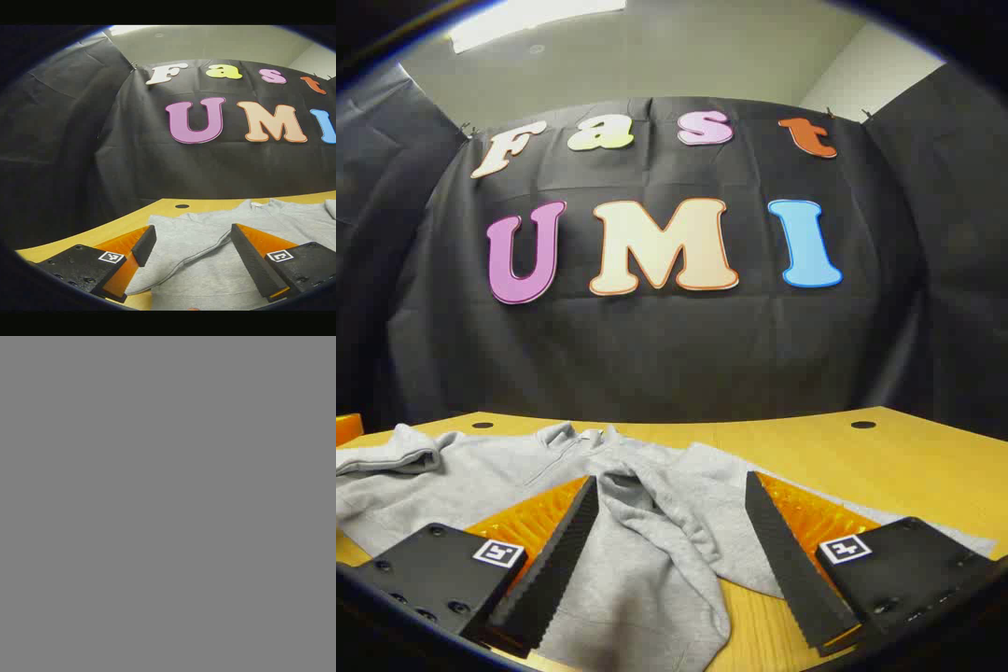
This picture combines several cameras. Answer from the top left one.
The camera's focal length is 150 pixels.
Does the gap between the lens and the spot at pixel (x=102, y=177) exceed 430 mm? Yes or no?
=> Yes
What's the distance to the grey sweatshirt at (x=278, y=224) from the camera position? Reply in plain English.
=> It's roughly 219 mm from the lens.
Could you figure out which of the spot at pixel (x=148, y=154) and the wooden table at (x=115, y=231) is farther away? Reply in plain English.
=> The spot at pixel (x=148, y=154) is deeper.
